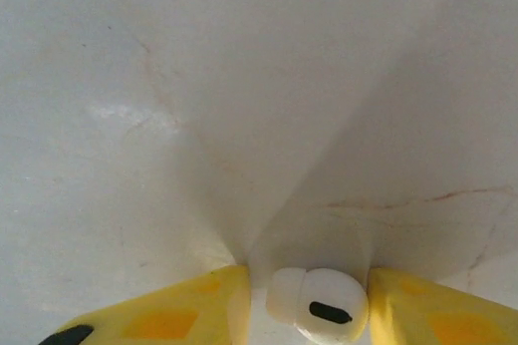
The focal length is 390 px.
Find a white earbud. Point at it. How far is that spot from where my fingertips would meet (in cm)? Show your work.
Where the fingertips would meet: at (310, 286), depth: about 9.4 cm
White earbud: at (323, 302), depth: about 8.3 cm
Ahead = object depth - fingertip depth = 8.3 - 9.4 = -1.1 cm
Right of the fingertips: about 0.3 cm
Down from the fingertips: about 0.0 cm
Distance = sqrt(ahead^2 + right^2 + down^2) = sqrt((-1.1)^2 + 0.3^2 + 0.0^2) = 1.1 cm
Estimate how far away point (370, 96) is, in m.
0.07
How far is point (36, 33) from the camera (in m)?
0.07
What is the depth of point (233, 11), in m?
0.06
